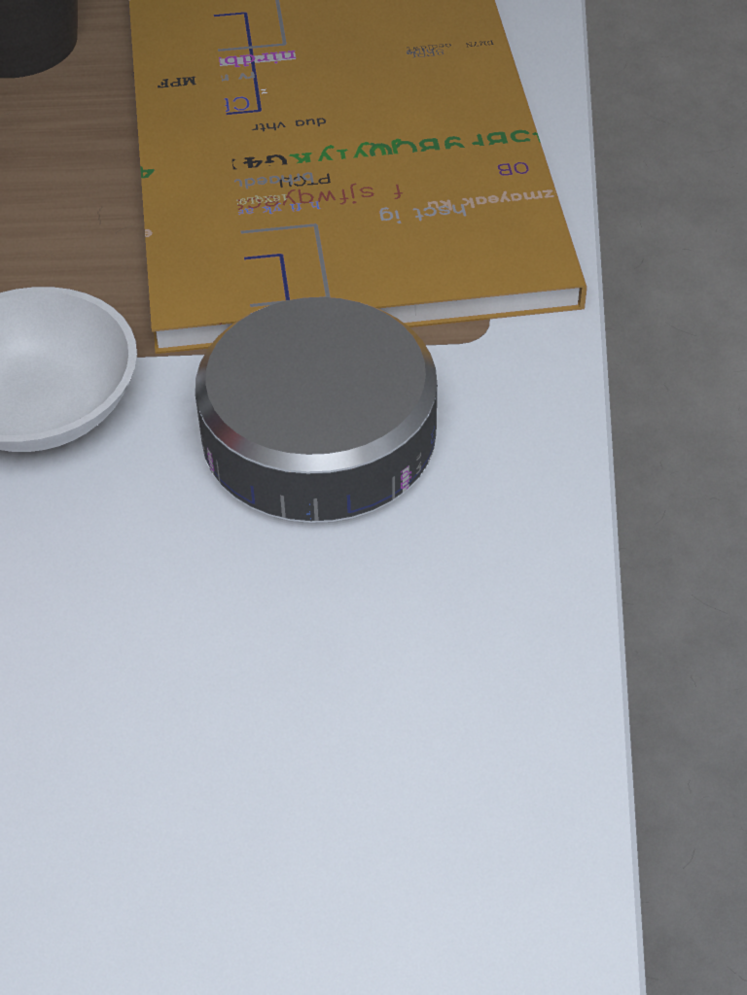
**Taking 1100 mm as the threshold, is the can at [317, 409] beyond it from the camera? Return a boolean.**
false

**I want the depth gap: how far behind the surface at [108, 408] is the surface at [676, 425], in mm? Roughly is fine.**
916 mm

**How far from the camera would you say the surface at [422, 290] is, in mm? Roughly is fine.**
634 mm

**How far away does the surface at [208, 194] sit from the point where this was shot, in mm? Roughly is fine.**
672 mm

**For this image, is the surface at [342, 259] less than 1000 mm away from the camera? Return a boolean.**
true

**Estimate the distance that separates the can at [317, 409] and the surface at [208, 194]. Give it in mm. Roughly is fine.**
151 mm

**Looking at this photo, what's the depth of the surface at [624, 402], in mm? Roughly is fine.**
1516 mm

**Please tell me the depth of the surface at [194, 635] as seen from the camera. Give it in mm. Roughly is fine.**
546 mm

